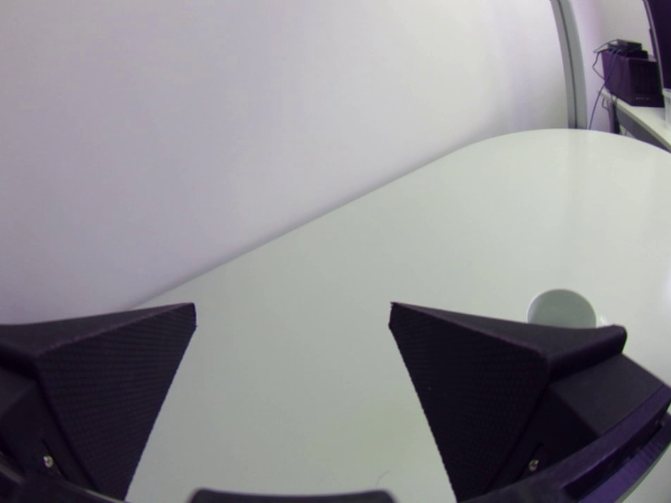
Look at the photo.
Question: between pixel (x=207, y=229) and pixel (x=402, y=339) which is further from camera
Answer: pixel (x=207, y=229)

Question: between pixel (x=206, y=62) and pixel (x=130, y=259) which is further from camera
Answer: pixel (x=130, y=259)

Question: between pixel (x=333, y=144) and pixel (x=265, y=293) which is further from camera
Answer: pixel (x=333, y=144)

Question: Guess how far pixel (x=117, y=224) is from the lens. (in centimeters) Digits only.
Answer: 56.0

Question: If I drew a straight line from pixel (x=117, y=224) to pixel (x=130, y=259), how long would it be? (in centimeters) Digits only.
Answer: 8.9

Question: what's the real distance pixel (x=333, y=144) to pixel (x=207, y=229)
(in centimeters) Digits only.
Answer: 34.1

